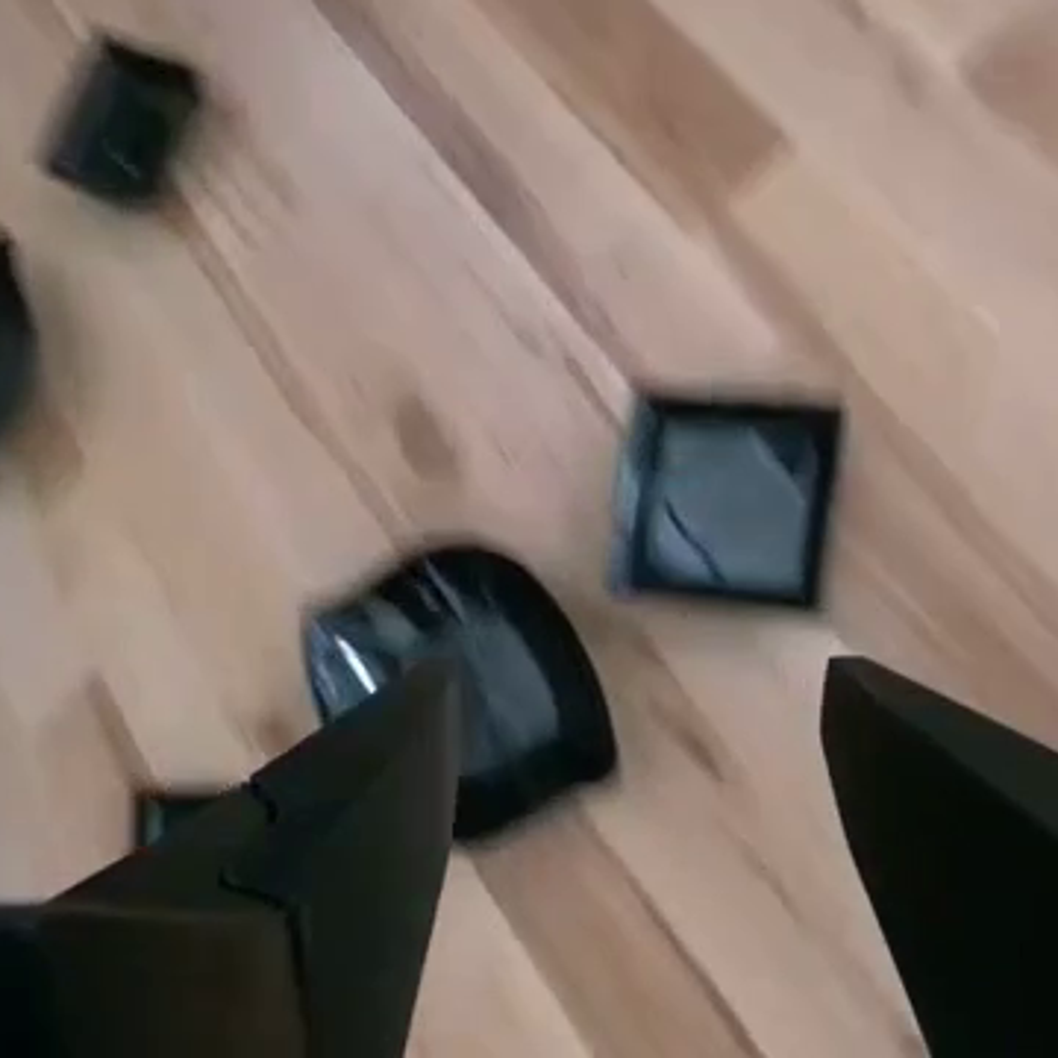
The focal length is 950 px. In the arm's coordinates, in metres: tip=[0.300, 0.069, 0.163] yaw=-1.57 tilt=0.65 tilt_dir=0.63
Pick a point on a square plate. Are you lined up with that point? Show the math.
Square plate: at (727, 504)
Where the gripper would land if lowered straight down: (854, 681)
Offset right in the image ≈ -0.032 m
Offset up in the image ≈ 0.050 m
Image right, in the arm's axes = (cos(yaw), sin(yaw)) = (cos(-1.57), sin(-1.57)) = (0.001, -1.000)
Image up, in the arm's axes = (-sin(yaw), cos(yaw)) = (1.000, 0.001)
Move = offset right × image right + offset up × image up = -0.032 × (0.001, -1.000) + 0.050 × (1.000, 0.001) = (0.050, 0.032) m
Goal = tip + move = (0.300, 0.069) + (0.050, 0.032) = (0.350, 0.101) m
Distance to move = √(0.050² + 0.032²) = 0.059 m
Lined up (within 0.02 m)? 0.059 ≥ 0.02, so no
